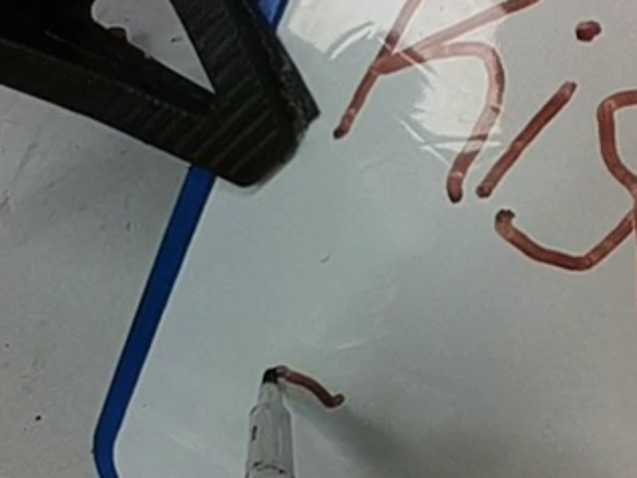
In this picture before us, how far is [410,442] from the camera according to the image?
136 mm

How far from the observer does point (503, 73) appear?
0.12 m

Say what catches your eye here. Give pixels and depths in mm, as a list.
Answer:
- whiteboard (543, 420): 127 mm

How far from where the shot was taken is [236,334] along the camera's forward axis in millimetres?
143

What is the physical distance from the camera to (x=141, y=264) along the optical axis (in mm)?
244

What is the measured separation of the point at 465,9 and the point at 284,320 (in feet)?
0.23

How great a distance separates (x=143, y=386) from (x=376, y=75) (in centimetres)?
8.7

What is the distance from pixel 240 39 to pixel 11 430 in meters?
0.15

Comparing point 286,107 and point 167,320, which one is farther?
point 167,320

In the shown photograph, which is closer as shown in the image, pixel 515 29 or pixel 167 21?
pixel 515 29

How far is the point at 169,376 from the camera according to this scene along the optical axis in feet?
0.49

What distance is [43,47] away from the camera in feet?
0.41

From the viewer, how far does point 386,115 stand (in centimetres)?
12.4

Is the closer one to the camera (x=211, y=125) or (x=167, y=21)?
(x=211, y=125)

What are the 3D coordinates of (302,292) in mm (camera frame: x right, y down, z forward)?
(-3, 10, 136)

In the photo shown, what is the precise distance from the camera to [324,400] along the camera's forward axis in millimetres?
140

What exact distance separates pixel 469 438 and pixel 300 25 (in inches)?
3.40

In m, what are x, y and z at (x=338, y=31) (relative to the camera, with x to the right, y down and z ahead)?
(0.004, -0.038, 0.123)
